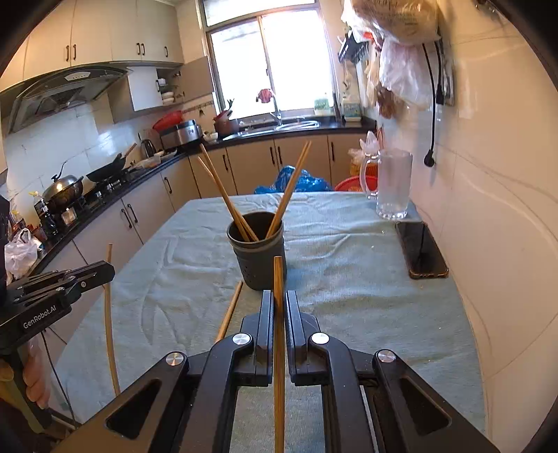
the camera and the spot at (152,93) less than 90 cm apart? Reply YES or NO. NO
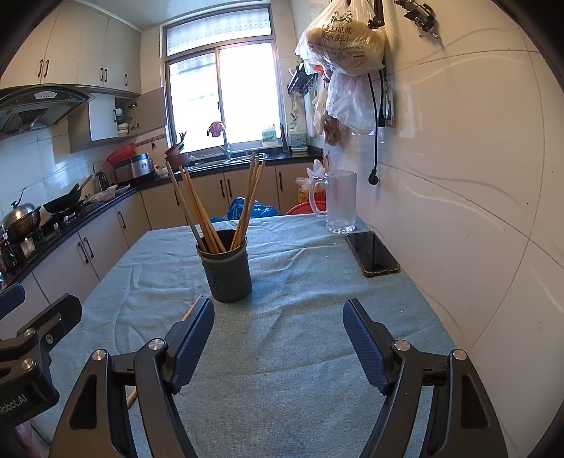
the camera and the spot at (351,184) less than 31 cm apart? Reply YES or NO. NO
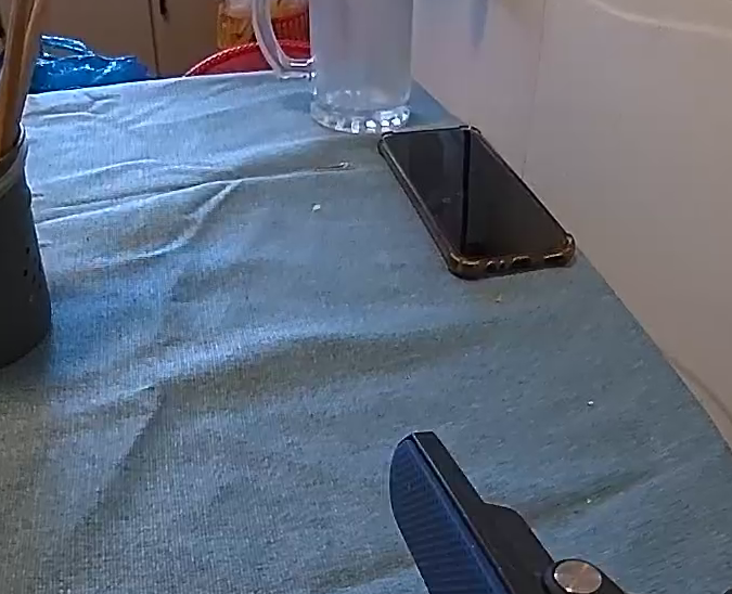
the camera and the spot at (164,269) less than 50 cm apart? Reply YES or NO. YES
